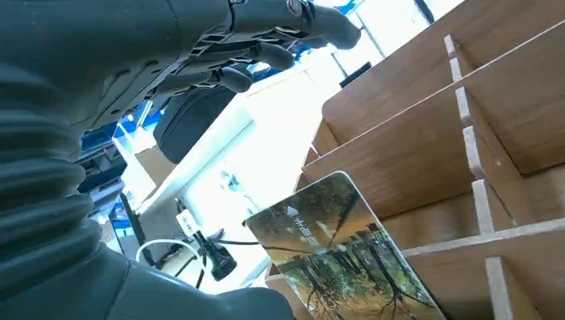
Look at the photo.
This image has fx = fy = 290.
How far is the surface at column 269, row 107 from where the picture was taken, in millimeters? Estimated at 522 mm.
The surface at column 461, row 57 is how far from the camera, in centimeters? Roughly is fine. Approximately 14 cm.
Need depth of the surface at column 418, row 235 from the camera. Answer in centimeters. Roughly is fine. Close to 15 cm.
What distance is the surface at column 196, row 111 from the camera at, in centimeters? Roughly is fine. That's 66 cm.
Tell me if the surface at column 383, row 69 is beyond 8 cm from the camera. Yes.
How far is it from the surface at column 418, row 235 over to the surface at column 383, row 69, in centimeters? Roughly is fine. Looks like 10 cm.
